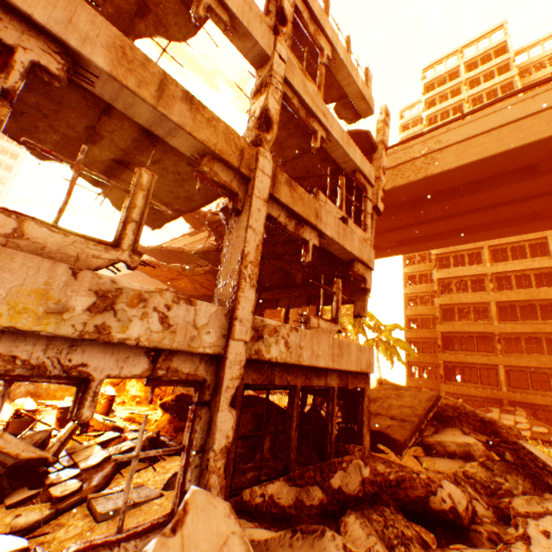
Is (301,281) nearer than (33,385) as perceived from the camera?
Yes

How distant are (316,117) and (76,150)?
5.33 m

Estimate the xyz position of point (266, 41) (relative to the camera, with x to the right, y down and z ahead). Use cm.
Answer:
(-19, -488, 575)

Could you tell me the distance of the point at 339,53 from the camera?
8.54 meters

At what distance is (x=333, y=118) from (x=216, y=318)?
21.8 ft

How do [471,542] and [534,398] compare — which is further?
[534,398]

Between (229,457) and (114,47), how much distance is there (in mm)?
5590

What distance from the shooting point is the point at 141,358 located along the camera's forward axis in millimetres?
3242

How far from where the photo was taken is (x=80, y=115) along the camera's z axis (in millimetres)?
4086

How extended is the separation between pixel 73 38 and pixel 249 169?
104 inches

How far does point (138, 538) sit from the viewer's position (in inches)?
118

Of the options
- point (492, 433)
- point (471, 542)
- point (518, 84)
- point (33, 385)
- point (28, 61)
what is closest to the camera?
point (28, 61)

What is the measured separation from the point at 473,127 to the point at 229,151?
18313 mm

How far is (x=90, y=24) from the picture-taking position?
3.19 metres

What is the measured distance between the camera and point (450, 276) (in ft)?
100

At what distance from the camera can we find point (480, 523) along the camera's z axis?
4.93 meters

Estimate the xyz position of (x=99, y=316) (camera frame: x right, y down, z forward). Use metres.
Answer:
(-1.85, 0.42, 2.89)

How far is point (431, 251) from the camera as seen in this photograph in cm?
3269

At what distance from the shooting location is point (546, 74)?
114 ft

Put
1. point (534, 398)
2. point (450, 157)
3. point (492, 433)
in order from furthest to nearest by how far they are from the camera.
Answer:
point (534, 398)
point (450, 157)
point (492, 433)

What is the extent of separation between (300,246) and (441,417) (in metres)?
9.03

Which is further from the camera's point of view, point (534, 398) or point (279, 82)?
point (534, 398)

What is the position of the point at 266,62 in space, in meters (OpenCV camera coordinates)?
(-0.21, -4.53, 5.86)
